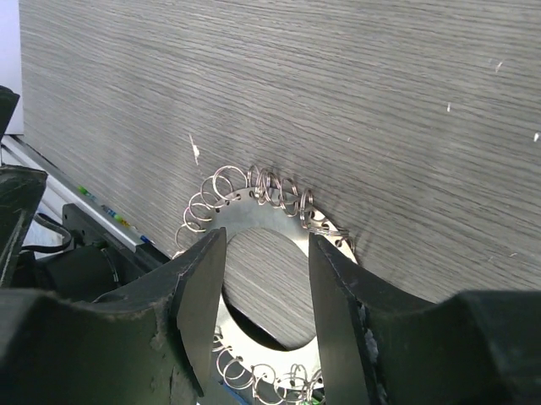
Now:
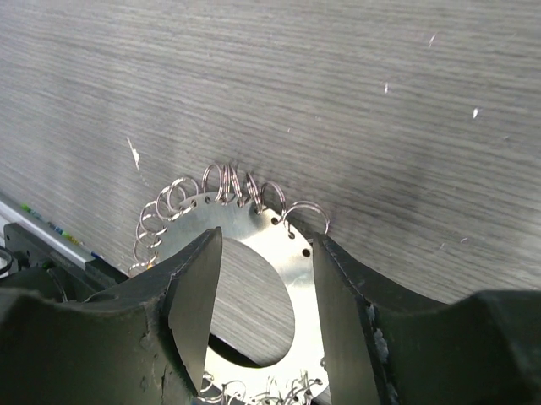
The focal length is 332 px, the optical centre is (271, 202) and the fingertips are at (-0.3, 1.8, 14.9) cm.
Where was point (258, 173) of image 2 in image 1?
[314, 176]
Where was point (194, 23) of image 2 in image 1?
[266, 34]
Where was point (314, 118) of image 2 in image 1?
[374, 130]
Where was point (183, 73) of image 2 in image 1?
[250, 79]
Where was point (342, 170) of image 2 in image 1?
[398, 180]
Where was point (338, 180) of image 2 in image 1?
[393, 189]
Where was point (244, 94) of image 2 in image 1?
[308, 103]
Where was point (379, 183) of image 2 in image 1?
[432, 195]
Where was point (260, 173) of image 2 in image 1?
[316, 176]
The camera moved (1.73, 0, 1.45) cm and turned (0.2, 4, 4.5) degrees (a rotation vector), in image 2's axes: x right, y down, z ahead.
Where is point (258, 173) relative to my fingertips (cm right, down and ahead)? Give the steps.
Same point in image 1: (314, 176)
Lens distortion: small
Without the rotation = (314, 176) rotated by (-0.2, -4, -4.5) degrees = (289, 175)
Disparity in x = 289 - 258 = 31 px
Pixels from centre = 289 - 271 = 18 px
Depth = (focal length * move right - pixels from centre * move ahead) / disparity = (332 * 1.73 - 18 * 1.45) / 31 = (574.36 - 26.1) / 31 = 548.26 / 31 = 17.7 cm
Right of the camera = (x - centre x) * depth / focal length = (258 - 271) * 17.7 / 332 = -0.7 cm
Down from the camera = (y - centre y) * depth / focal length = (173 - 202) * 17.7 / 332 = -1.5 cm
From the fingertips = (right, down, depth) - fingertips = (-0.7, -1.5, 17.7) - (-0.3, 1.8, 14.9) = (-0.4, -3.3, 2.8) cm
Would closing now pinch that exact spot? no
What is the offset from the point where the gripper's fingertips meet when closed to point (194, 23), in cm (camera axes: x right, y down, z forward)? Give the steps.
Same point in image 1: (266, 34)
Lens distortion: small
Without the rotation = (266, 34) rotated by (-0.2, -4, -4.5) degrees = (230, 36)
Disparity in x = 230 - 194 = 36 px
Pixels from centre = 230 - 271 = -41 px
Depth = (focal length * move right - pixels from centre * move ahead) / disparity = (332 * 1.73 - (-41) * 1.45) / 36 = (574.36 - (-59.45)) / 36 = 633.81 / 36 = 17.6 cm
Right of the camera = (x - centre x) * depth / focal length = (194 - 271) * 17.6 / 332 = -4.1 cm
Down from the camera = (y - centre y) * depth / focal length = (23 - 202) * 17.6 / 332 = -9.5 cm
From the fingertips = (right, down, depth) - fingertips = (-4.1, -9.5, 17.6) - (-0.3, 1.8, 14.9) = (-3.8, -11.3, 2.7) cm
Would closing now pinch that exact spot? no
